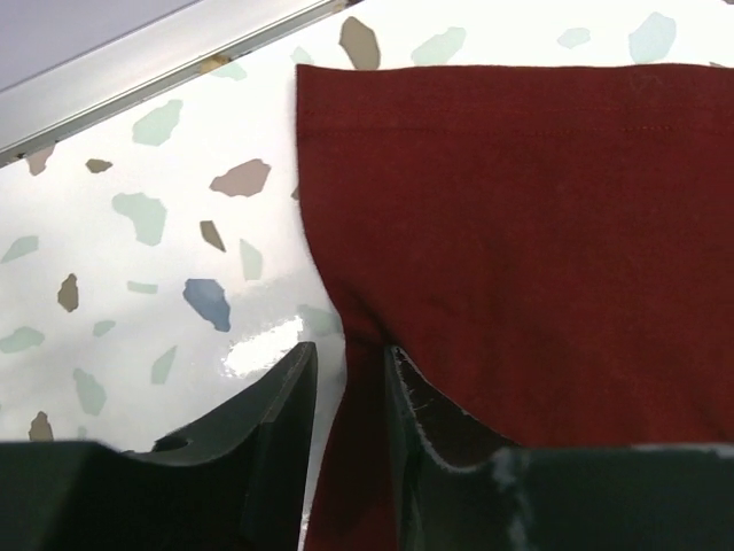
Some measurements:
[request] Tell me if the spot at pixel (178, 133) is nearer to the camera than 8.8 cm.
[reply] No.
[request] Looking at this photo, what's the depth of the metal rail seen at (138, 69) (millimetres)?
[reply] 160 mm.
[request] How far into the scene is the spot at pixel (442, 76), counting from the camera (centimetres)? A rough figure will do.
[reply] 15 cm.
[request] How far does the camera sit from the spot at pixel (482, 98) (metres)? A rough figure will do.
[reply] 0.15 m.
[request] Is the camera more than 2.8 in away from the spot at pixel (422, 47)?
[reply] Yes.
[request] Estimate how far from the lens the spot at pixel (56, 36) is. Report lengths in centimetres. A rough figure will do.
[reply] 16 cm.
